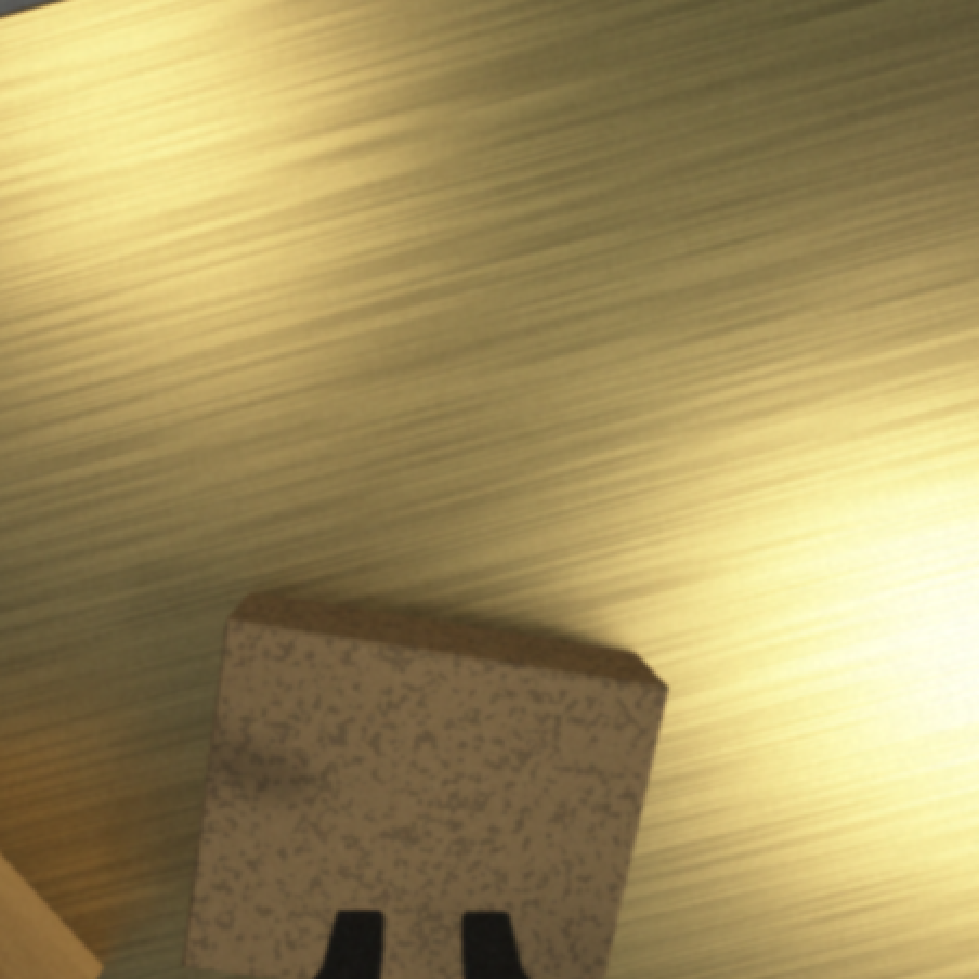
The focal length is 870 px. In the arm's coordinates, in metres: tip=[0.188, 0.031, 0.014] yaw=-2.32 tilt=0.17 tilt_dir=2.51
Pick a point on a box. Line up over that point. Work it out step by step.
Box: pixel (419, 795)
Where the gripper would land: (420, 826)
Offset right in the image ≈ 0.000 m
Offset up in the image ≈ 0.006 m
Image right, in the arm's axes = (cos(yaw), sin(yaw)) = (cos(-2.32), sin(-2.32)) = (-0.681, -0.732)
Image up, in the arm's axes = (-sin(yaw), cos(yaw)) = (0.732, -0.681)
Move = offset right * image right + offset up * image up = 0.000 * (-0.681, -0.732) + 0.006 * (0.732, -0.681) = (0.004, -0.004) m
Goal = tip + move = (0.188, 0.031) + (0.004, -0.004) = (0.192, 0.027) m
Length of the move = sqrt(0.004^2 + (-0.004)^2) = 0.006 m
Lined up before the move (within 0.02 m)? 0.006 < 0.02, so yes
